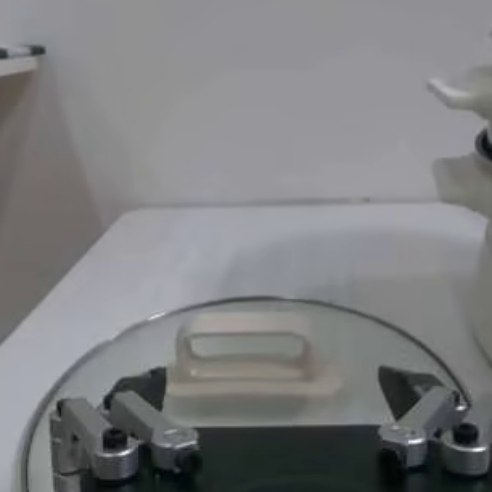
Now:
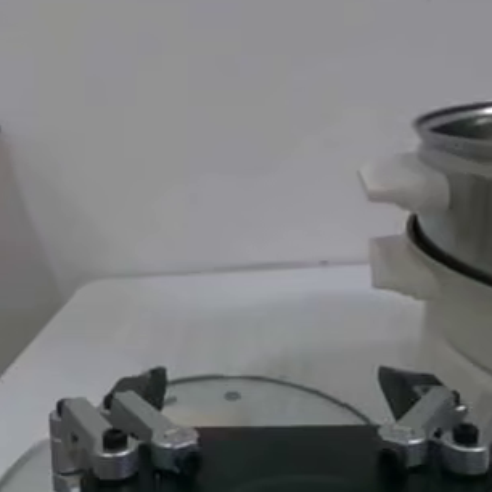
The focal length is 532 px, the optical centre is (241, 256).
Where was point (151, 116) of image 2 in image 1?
[198, 41]
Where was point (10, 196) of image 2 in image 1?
[53, 122]
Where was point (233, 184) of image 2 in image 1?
[279, 115]
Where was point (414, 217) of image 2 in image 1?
[483, 137]
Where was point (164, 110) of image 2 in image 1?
[212, 34]
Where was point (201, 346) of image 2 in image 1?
[245, 272]
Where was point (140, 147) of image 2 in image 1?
[185, 73]
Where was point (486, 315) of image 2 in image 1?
out of view
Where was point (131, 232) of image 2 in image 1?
[172, 162]
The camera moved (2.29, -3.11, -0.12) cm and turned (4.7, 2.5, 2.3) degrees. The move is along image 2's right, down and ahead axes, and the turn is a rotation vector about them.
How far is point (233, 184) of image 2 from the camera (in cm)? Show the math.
In image 1: (279, 115)
Lens distortion: small
Corrected for the turn = (279, 115) rotated by (-4.7, -2.5, -2.3) degrees = (251, 160)
Disparity in y = 160 - 184 = -24 px
Pixels from centre = 160 - 256 = -96 px
Depth = (focal length * move down - pixels from centre * move ahead) / disparity = (532 * (-3.11) - (-96) * (-0.12)) / (-24) = (-1654.52 - 11.52) / (-24) = -1666.04 / (-24) = 69.4 cm
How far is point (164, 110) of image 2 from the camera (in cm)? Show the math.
In image 1: (212, 34)
Lens distortion: small
Corrected for the turn = (212, 34) rotated by (-4.7, -2.5, -2.3) degrees = (182, 85)
Disparity in y = 85 - 110 = -25 px
Pixels from centre = 85 - 256 = -171 px
Depth = (focal length * move down - pixels from centre * move ahead) / disparity = (532 * (-3.11) - (-171) * (-0.12)) / (-25) = (-1654.52 - 20.52) / (-25) = -1675.04 / (-25) = 67.0 cm
